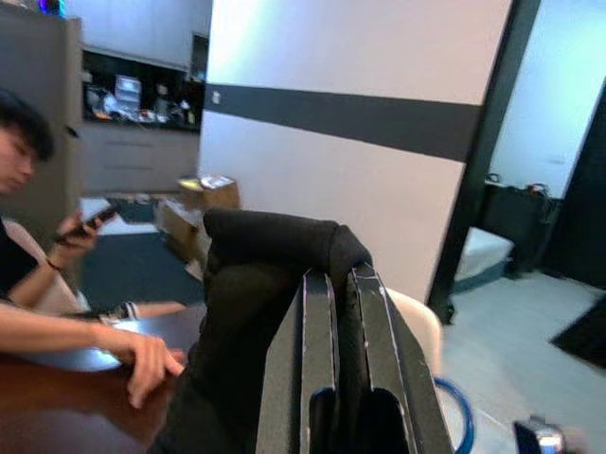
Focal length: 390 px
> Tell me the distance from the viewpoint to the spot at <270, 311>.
4.3 inches.
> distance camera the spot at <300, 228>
4.3 inches.
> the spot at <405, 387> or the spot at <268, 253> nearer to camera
The spot at <405, 387>.
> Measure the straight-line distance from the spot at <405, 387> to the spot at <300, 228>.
2.2 inches.
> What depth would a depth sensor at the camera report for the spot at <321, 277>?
3.6 inches.
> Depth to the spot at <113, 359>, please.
23.2 inches.
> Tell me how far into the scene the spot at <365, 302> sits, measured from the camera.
3.2 inches.
